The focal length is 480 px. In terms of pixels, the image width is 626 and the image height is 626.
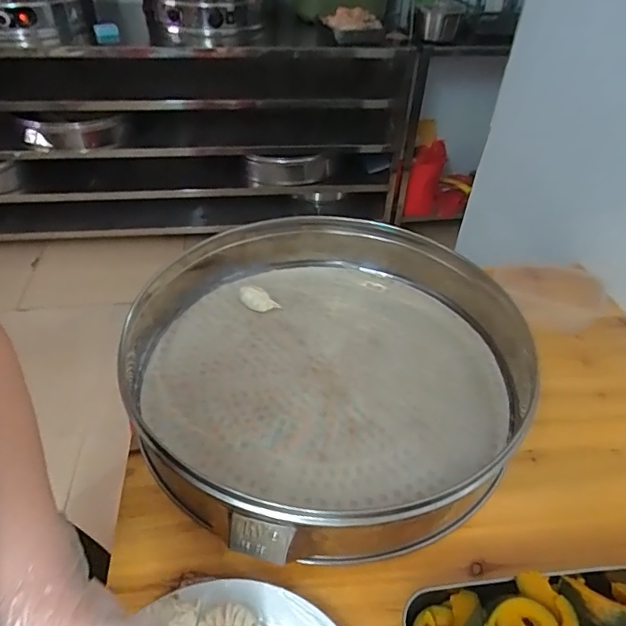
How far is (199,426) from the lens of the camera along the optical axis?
23.86 inches

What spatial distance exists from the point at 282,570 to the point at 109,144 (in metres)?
1.868

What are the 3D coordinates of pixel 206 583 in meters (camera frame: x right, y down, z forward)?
(-0.100, 0.255, 0.445)

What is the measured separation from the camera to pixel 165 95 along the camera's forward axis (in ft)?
6.655

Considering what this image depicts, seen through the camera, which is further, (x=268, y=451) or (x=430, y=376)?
(x=430, y=376)

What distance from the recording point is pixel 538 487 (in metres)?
0.561

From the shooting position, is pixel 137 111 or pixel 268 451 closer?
pixel 268 451

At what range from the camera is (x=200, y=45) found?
1878 mm

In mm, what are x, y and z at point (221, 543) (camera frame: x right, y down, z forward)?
(-97, 245, 504)

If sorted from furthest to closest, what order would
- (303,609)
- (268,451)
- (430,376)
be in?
(430,376) > (268,451) > (303,609)

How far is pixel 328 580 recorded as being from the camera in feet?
1.571

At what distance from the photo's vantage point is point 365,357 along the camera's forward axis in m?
0.697

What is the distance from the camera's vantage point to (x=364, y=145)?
192.6 centimetres

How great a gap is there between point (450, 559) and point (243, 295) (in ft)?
1.547

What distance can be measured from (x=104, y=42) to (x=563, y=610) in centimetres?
208.1

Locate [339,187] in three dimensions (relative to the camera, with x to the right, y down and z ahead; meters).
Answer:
(0.116, -0.538, 2.122)

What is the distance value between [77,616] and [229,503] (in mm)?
169

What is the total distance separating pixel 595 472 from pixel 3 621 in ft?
1.962

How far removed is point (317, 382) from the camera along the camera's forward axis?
2.184 feet

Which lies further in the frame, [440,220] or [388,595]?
[440,220]

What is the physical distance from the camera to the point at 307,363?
0.693 m

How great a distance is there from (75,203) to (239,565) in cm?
209.3

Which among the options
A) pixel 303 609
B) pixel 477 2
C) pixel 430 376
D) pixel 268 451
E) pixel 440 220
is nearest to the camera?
pixel 303 609
